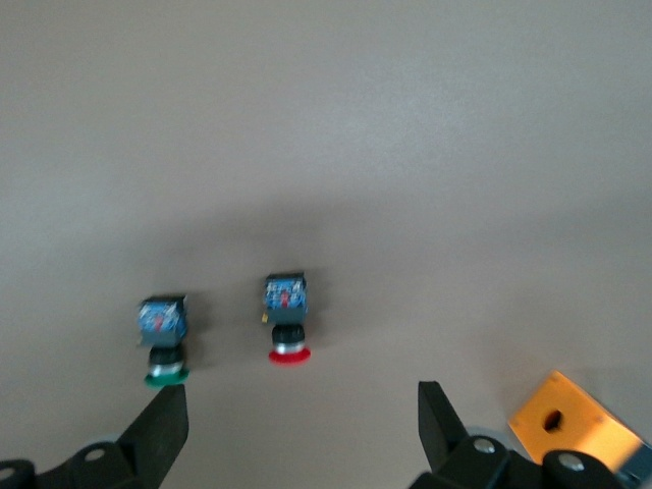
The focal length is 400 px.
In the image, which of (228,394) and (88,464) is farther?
(228,394)

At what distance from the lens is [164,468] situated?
5.10 inches

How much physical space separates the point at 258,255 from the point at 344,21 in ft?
0.70

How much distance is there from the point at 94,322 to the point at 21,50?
0.806ft

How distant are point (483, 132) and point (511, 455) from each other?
293 mm

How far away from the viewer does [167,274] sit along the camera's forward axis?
1.205ft

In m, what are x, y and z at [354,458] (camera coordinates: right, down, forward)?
(0.026, 0.218, 0.402)

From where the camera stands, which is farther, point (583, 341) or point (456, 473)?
point (583, 341)

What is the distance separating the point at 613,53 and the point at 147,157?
406 millimetres

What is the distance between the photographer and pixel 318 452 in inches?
15.78

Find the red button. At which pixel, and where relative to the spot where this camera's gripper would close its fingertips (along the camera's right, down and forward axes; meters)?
(286,325), offset (-0.027, 0.012, 0.190)

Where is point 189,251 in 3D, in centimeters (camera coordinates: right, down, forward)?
(-12.8, 0.5, 36.3)

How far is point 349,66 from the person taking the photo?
12.97 inches

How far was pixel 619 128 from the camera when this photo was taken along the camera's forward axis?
1.103 ft

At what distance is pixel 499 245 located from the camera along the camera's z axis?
35.7 cm

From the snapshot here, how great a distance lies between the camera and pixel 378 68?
330mm

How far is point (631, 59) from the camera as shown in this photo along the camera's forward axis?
32.5 cm
